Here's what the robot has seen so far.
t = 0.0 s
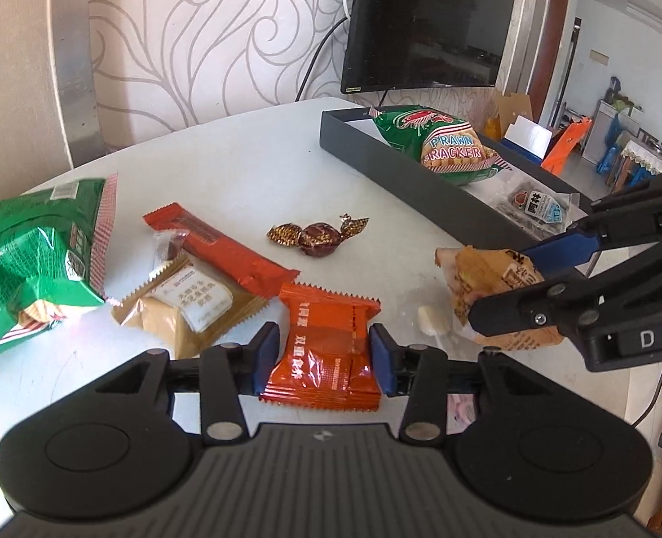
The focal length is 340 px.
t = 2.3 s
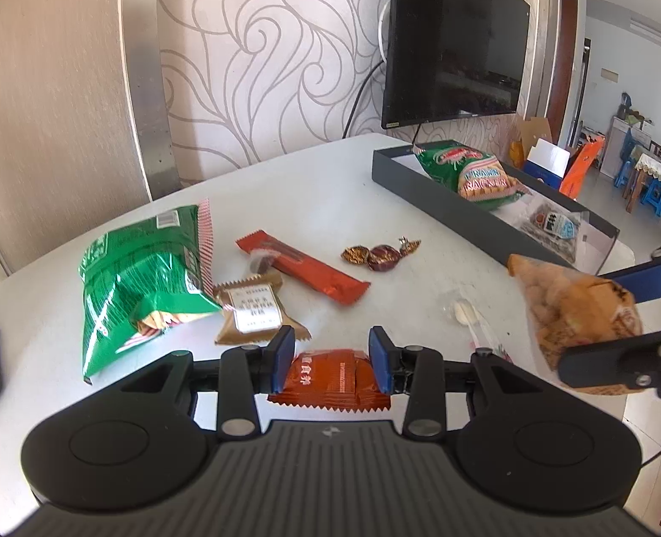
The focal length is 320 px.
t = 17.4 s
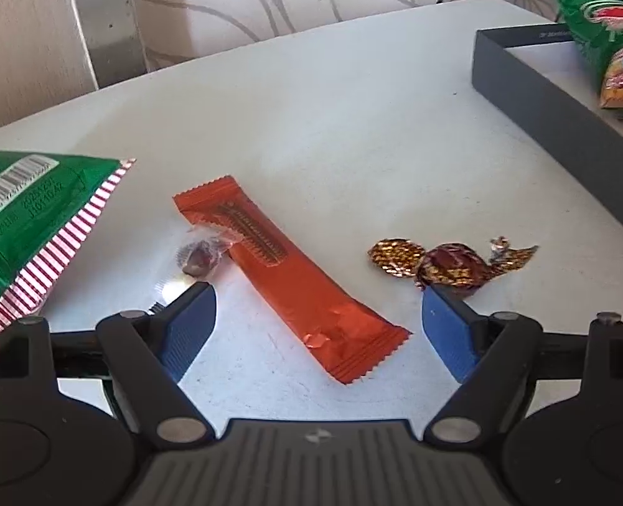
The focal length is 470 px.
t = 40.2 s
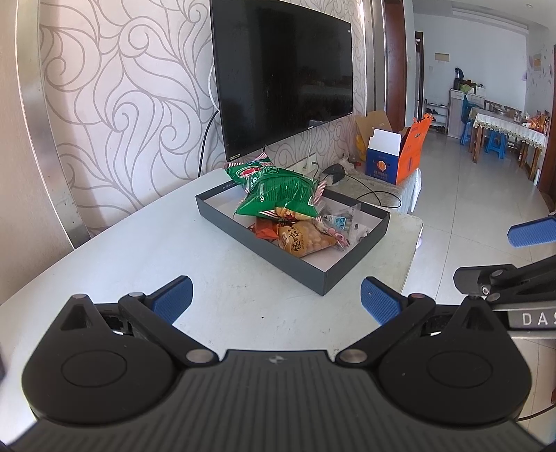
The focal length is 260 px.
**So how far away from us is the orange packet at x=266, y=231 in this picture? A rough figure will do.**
35 cm

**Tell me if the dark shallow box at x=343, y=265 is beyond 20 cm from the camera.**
Yes

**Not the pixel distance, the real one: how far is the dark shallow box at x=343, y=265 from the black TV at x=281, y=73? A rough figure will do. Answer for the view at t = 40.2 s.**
76 cm

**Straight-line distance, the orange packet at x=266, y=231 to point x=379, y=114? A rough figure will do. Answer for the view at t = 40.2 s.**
155 cm

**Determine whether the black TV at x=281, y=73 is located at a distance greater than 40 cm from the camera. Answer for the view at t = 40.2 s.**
Yes

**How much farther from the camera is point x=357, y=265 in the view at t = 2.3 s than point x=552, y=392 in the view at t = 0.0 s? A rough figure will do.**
21 cm

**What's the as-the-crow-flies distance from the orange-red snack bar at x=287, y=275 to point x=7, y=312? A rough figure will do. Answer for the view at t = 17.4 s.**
11 cm

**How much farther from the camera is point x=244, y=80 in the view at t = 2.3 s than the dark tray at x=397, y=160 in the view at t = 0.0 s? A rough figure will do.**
20 cm

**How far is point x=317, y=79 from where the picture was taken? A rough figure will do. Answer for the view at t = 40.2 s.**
99 cm

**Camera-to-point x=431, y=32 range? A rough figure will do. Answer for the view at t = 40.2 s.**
353 cm

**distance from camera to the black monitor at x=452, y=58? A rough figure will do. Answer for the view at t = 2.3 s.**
66 cm

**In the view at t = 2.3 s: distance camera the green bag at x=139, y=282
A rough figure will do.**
17 cm

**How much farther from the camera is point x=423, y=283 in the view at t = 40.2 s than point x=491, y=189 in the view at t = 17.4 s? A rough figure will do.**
116 cm

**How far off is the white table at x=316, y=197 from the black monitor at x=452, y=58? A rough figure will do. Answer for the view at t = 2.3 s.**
65 cm

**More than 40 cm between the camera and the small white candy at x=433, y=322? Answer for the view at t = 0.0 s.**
No

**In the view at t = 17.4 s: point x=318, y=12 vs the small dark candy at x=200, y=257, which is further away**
Point x=318, y=12

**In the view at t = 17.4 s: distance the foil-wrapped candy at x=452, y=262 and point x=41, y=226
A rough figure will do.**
15 cm

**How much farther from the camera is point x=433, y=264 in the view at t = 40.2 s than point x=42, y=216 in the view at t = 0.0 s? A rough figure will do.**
138 cm

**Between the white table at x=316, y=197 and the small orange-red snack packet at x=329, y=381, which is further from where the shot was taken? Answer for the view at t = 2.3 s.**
The white table

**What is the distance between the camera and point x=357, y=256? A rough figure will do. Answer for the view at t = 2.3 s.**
27 cm

